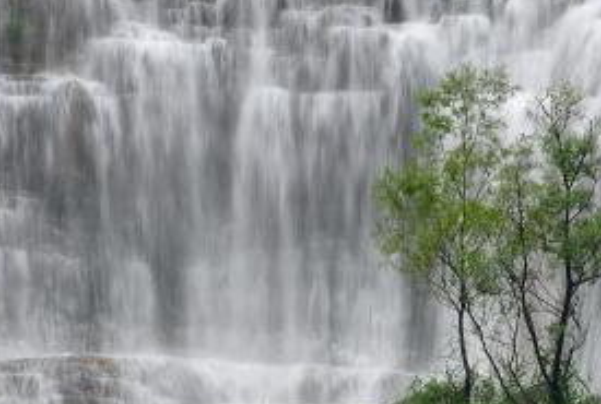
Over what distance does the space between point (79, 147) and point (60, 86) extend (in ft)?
5.40

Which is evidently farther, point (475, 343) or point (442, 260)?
point (475, 343)

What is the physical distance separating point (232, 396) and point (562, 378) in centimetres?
1376

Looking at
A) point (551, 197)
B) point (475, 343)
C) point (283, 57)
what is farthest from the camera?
point (283, 57)

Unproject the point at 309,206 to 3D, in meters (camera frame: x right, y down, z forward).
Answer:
(0.22, 0.11, 42.60)

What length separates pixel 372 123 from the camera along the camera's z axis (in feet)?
140

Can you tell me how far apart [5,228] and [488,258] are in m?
18.4

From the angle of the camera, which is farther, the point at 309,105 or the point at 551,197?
the point at 309,105

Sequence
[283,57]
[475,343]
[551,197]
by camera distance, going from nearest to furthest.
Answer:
[551,197], [475,343], [283,57]

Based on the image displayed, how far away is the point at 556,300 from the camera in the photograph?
34209 millimetres

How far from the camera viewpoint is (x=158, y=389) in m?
37.2

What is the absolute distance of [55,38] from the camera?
146 feet

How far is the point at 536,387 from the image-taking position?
26.0 m

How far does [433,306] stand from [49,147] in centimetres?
1011

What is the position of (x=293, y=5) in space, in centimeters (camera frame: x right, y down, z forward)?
(-17, -517, 4590)

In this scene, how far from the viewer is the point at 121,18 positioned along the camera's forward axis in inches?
1789

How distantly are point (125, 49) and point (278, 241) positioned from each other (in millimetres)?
6405

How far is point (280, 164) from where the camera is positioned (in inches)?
1698

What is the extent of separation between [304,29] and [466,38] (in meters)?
4.22

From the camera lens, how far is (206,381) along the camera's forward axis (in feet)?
125

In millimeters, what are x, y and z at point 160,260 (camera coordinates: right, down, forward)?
(-3424, 1446, 42738)

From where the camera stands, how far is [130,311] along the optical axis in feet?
138

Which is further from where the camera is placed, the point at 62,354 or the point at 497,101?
the point at 62,354
